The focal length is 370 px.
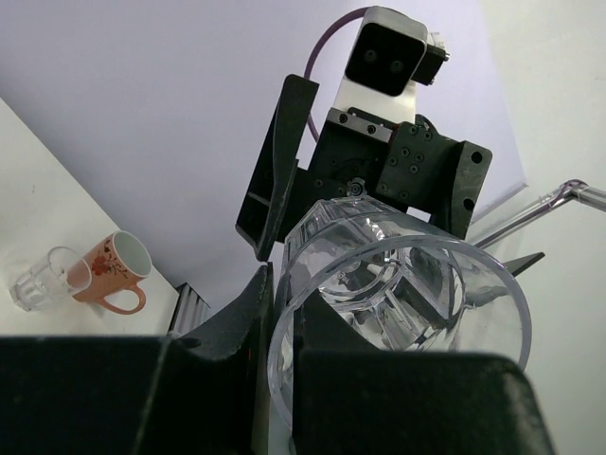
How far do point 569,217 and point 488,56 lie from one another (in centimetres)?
49.9

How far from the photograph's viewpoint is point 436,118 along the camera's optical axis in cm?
79.5

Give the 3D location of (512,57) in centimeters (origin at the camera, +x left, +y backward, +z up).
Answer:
(-44.9, -77.9, 36.7)

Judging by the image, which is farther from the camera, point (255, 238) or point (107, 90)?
point (107, 90)

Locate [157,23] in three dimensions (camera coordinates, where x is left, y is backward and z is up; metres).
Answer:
(0.264, -0.673, 0.379)

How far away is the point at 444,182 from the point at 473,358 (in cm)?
22.0

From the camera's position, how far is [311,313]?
3.74 inches

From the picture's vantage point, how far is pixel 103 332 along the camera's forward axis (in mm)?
559

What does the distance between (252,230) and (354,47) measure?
0.13m

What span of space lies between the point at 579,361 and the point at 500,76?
37.62 inches

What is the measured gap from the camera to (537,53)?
0.79 m

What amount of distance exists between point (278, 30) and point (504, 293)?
719 millimetres

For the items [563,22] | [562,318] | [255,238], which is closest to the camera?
[255,238]

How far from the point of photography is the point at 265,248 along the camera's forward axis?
168 millimetres

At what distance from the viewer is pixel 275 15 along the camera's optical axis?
69.5 cm

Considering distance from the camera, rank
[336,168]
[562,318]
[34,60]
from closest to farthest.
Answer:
[336,168] < [34,60] < [562,318]

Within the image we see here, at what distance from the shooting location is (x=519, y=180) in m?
0.88

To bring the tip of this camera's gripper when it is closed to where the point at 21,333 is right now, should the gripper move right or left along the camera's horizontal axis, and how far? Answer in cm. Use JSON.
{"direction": "left", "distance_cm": 32.7}

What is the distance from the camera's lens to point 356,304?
18.4 centimetres

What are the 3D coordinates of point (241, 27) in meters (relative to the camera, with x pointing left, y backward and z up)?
(0.113, -0.695, 0.381)

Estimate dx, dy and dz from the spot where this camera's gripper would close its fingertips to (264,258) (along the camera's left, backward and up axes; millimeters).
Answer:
(11, -19, 5)

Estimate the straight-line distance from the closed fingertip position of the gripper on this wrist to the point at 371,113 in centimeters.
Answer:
15.1

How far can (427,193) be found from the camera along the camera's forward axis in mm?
243

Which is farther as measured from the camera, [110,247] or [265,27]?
[265,27]

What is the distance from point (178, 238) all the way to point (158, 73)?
34.4 centimetres

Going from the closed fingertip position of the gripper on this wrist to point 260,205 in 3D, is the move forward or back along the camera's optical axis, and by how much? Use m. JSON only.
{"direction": "forward", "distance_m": 0.080}

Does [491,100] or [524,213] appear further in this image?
[524,213]
